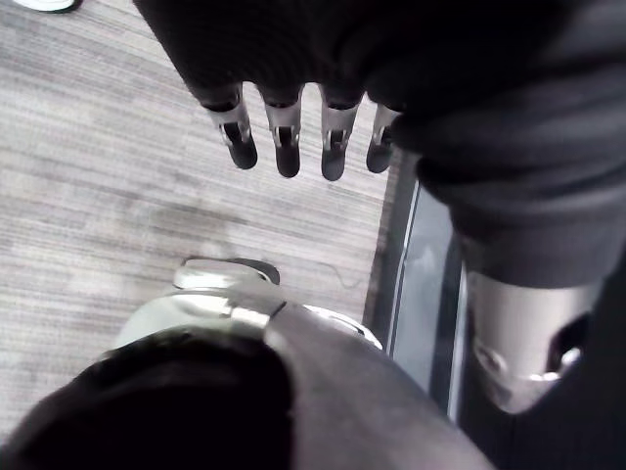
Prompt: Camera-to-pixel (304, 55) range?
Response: Approx. 82 millimetres.

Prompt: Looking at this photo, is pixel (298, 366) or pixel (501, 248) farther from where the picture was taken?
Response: Pixel (298, 366).

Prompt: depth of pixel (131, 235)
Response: Approx. 559 millimetres.

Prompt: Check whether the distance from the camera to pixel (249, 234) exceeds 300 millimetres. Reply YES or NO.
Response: YES.

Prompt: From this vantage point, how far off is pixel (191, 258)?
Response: Approx. 588 millimetres.

